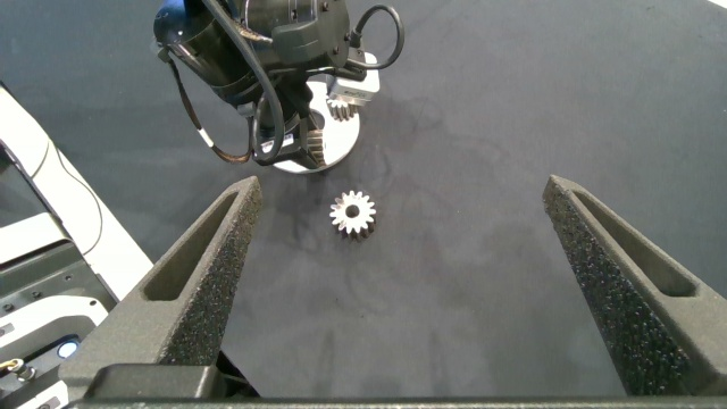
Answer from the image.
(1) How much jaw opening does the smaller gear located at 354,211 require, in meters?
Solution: around 0.049 m
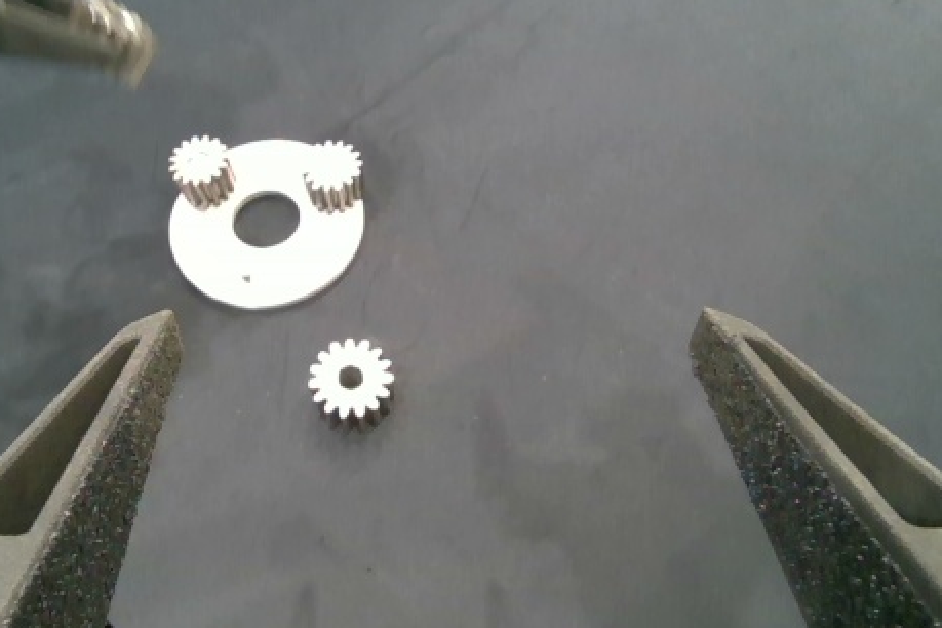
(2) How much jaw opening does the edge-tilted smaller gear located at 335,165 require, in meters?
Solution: around 0.038 m
